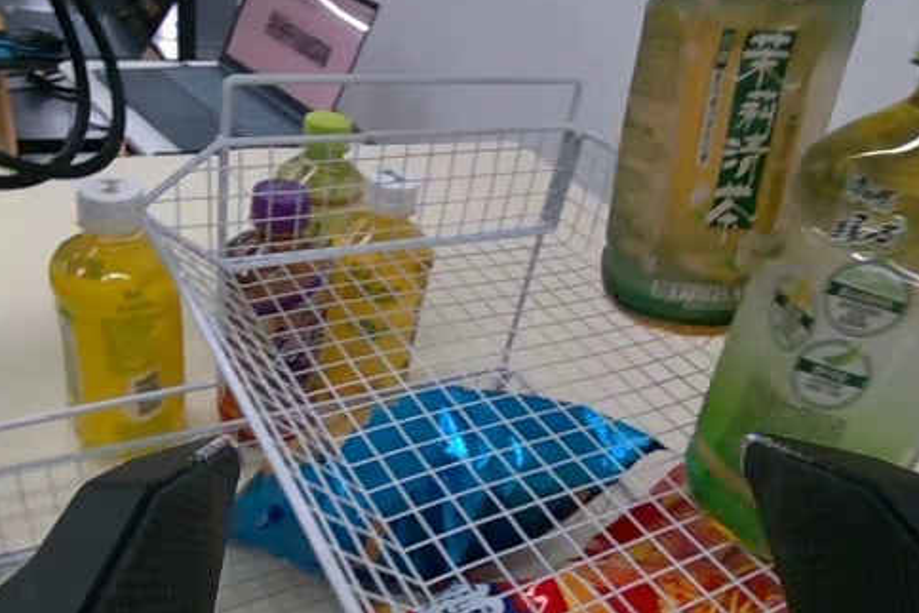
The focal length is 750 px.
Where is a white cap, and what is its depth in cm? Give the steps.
Position in the image: (107, 200)
Edge pixels: (77, 206), (141, 206)
Size in the image = 141 - 77 = 64 px
True size: about 2.7 cm
Distance = focal length * true size / size in the image = 750 * 2.7 / 64 = 31.6 cm
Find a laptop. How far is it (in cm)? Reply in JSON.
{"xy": [297, 23], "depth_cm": 113.9}
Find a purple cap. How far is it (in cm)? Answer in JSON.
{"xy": [280, 200], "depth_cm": 32.4}
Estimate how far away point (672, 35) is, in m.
0.197
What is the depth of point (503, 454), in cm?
31.0
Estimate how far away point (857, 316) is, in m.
0.173
